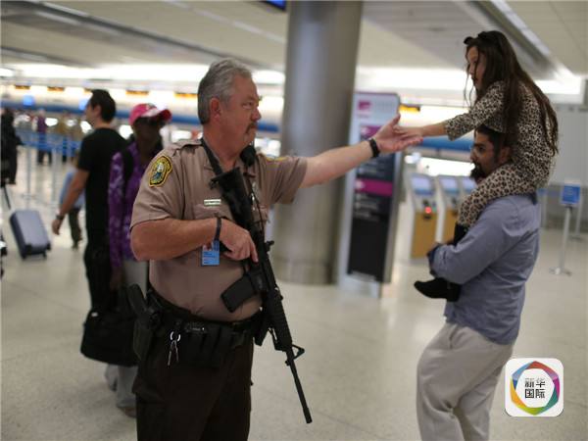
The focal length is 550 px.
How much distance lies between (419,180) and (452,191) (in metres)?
0.77

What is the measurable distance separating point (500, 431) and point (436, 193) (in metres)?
5.97

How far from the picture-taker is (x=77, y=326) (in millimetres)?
4215

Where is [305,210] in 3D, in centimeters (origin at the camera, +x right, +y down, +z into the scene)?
(12, -11, 604)

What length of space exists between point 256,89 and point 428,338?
136 inches

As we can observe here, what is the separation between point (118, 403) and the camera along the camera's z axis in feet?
9.93

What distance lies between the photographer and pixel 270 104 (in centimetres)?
1772

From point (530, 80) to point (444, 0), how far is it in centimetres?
613

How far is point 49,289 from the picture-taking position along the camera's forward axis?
507 centimetres

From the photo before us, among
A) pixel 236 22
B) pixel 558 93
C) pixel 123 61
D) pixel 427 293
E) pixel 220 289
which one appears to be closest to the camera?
pixel 220 289

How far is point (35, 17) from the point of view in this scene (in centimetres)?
1153

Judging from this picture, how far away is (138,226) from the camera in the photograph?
161cm

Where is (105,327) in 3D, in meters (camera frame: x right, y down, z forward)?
(-1.00, 0.57, 2.92)

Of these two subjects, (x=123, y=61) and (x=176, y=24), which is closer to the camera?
(x=176, y=24)

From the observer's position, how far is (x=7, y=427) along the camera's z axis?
275 cm

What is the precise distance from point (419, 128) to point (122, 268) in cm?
176

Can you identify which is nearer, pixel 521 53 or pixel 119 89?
pixel 521 53

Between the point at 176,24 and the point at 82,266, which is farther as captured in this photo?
the point at 176,24

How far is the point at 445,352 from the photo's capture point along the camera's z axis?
2.10 meters

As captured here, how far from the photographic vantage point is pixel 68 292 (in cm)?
504

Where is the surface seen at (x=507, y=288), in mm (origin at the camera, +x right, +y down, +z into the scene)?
(781, 250, 2018)

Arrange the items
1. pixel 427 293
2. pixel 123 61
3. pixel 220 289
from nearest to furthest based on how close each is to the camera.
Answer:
1. pixel 220 289
2. pixel 427 293
3. pixel 123 61

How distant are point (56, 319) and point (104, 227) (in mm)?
1443
